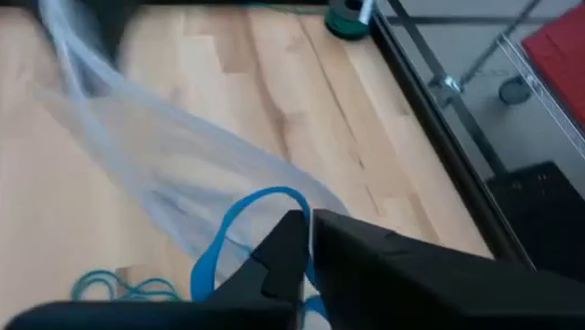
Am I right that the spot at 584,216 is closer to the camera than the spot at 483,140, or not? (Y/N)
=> Y
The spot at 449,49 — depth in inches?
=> 69.9
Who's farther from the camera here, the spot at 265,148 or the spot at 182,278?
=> spot at 265,148
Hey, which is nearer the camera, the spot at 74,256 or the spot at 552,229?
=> spot at 74,256
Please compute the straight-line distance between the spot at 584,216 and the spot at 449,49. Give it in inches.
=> 51.7
